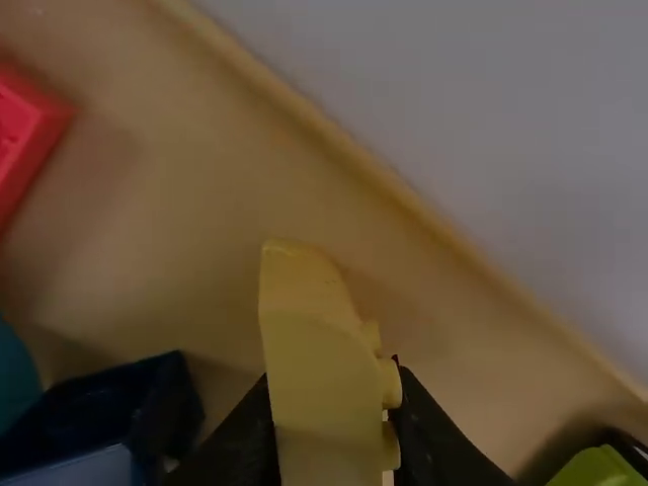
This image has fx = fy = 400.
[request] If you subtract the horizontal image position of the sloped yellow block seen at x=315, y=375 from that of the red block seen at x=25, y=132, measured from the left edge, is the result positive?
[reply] no
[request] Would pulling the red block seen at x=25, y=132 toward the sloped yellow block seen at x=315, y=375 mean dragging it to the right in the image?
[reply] yes
